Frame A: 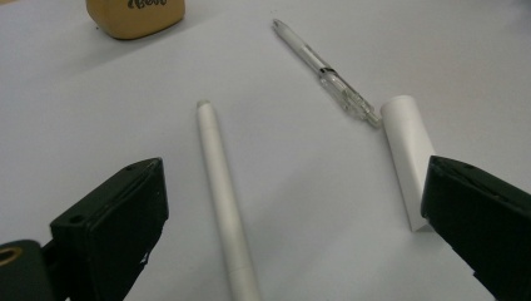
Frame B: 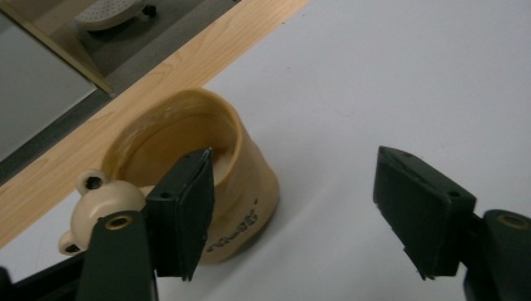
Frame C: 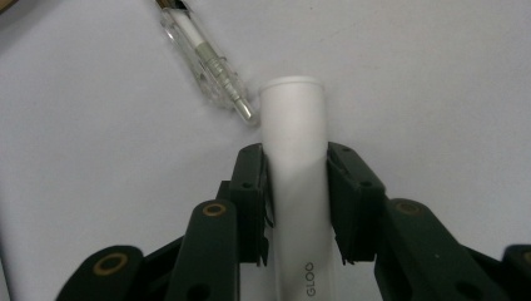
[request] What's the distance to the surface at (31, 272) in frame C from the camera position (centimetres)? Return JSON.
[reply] {"result_cm": 10.9}
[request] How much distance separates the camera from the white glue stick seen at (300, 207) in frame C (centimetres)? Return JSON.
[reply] {"result_cm": 7.7}
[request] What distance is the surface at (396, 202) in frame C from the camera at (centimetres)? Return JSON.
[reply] {"result_cm": 7.1}
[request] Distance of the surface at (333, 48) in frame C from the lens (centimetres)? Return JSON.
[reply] {"result_cm": 11.9}
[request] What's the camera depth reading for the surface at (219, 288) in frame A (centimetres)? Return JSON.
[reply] {"result_cm": 13.9}
